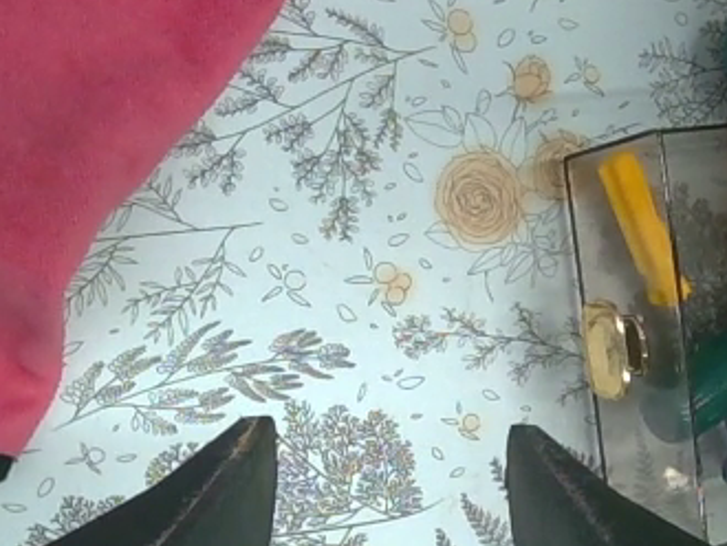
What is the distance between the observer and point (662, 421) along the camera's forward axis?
0.34m

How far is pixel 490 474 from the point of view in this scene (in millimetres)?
356

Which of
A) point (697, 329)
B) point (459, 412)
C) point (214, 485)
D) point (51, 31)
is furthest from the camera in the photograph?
point (697, 329)

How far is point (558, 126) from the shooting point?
0.37 metres

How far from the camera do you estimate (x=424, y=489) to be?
34.7 cm

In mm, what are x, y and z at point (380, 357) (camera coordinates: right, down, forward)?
(7, 34, 343)

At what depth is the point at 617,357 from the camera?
0.32 meters

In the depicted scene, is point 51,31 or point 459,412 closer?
point 51,31

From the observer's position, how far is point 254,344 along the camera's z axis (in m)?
0.33

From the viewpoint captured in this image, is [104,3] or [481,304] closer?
[104,3]

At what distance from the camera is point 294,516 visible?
13.03 inches

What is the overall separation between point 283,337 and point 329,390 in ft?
0.09

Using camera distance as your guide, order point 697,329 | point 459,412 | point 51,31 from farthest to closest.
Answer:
point 697,329
point 459,412
point 51,31

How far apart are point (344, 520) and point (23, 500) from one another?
119 millimetres

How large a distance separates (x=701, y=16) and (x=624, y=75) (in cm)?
5.1

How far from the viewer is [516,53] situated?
365 millimetres

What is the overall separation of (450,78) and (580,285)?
103 millimetres

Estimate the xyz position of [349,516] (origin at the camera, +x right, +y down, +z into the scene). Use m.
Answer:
(-0.005, 0.097, 0.337)

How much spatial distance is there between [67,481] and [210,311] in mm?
79

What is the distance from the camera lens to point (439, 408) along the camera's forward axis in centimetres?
35.0

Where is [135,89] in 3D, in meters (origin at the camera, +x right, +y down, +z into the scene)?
(-0.077, -0.062, 0.300)

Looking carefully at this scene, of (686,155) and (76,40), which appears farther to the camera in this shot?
(686,155)

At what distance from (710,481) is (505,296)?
137mm
